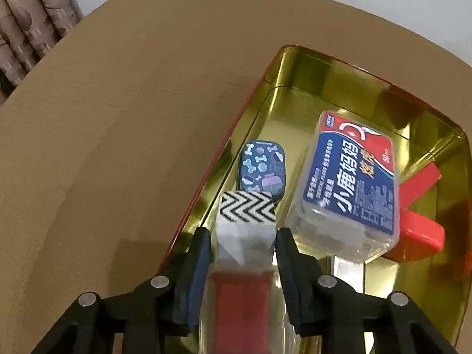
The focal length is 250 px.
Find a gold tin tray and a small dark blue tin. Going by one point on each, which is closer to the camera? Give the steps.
Gold tin tray: pixel (432, 304), depth ≈ 12.2 cm
Small dark blue tin: pixel (262, 169), depth ≈ 15.4 cm
Depths: 12.2 < 15.4
Answer: gold tin tray
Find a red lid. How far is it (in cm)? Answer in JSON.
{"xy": [418, 236], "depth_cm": 11.8}
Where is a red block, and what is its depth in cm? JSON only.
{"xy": [418, 182], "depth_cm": 14.7}
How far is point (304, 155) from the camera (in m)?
0.191
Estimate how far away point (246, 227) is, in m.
0.112
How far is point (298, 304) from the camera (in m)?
0.070
